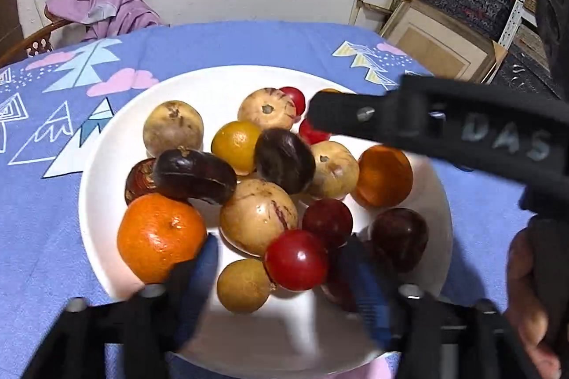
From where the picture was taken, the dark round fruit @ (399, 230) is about 5.6 inches away.
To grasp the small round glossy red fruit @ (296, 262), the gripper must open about 1.2 inches.
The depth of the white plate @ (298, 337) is 4.8 inches.
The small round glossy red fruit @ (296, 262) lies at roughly 4.6 inches from the camera.
